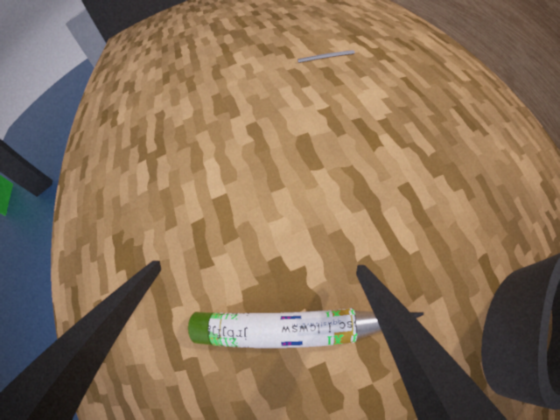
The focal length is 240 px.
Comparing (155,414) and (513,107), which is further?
(513,107)

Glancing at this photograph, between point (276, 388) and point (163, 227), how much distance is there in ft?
0.391

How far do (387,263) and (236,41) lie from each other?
27.9 centimetres

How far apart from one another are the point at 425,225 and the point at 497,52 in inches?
18.39

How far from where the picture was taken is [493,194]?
0.131 metres

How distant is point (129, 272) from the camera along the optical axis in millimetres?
137

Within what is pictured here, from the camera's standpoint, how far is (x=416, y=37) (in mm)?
221

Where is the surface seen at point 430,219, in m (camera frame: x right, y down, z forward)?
(0.093, 0.006, 0.131)

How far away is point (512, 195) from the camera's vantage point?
12.8 centimetres

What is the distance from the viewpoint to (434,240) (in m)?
0.125

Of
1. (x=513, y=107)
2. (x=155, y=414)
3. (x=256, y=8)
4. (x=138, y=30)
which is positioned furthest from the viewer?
(x=138, y=30)

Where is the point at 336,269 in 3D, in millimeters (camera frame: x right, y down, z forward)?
(30, 32, 126)

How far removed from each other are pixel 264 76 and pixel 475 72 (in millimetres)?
249

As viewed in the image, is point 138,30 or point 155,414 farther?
point 138,30

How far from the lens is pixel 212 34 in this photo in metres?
0.257

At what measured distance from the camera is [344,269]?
0.413 ft

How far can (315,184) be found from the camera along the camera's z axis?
148 millimetres

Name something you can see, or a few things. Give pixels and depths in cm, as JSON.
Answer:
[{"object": "marker", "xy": [283, 328], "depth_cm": 10.1}]
